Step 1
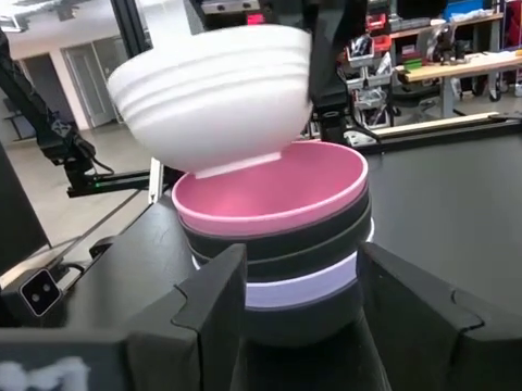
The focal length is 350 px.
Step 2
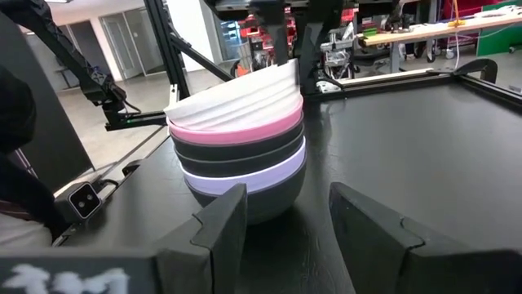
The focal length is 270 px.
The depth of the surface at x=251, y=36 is 2260mm.
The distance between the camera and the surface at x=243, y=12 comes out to 297mm.
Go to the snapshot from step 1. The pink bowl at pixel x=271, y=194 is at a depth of 319mm.
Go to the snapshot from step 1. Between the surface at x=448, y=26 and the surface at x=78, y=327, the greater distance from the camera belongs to the surface at x=448, y=26.
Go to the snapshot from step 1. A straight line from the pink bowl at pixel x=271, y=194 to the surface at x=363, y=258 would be 222mm long.
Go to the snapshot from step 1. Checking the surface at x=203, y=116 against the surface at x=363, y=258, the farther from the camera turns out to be the surface at x=203, y=116.
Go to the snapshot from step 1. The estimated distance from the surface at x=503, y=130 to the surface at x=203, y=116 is 687mm.
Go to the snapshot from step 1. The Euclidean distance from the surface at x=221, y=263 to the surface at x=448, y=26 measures 3274mm.
